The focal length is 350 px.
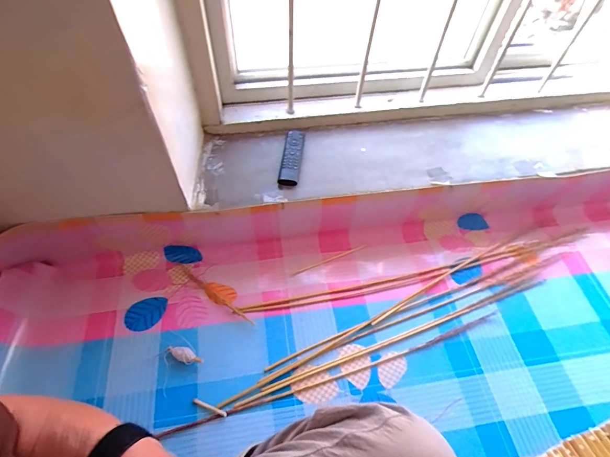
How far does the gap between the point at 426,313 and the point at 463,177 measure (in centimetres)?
31.2

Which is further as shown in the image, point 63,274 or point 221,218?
point 63,274

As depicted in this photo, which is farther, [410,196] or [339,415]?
[410,196]

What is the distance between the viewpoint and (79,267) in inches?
32.41

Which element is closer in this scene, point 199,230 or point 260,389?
point 260,389

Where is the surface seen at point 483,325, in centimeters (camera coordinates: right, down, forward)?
(37.7, 20.5, 74.1)

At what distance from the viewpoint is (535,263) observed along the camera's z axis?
0.822 m

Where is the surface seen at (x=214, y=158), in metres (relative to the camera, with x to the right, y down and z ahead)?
(-0.206, -0.159, 0.798)

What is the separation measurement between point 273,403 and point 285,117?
62.4 centimetres

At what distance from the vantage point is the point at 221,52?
738mm

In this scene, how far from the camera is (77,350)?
688mm

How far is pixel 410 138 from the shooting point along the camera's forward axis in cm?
83.3

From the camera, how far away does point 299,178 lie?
0.759 m

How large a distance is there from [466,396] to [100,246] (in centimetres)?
83.1

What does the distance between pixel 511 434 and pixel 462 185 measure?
491mm

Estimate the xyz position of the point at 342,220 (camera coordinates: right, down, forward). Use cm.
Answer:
(8.9, -1.8, 82.1)

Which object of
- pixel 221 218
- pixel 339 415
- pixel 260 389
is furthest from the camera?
pixel 221 218

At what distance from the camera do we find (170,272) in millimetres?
815

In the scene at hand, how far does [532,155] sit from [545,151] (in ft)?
0.110

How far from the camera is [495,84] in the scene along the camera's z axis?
2.805 ft

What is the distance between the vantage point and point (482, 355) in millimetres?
711

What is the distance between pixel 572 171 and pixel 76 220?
1084 millimetres

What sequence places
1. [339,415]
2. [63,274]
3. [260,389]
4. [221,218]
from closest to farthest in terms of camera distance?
[339,415], [260,389], [221,218], [63,274]
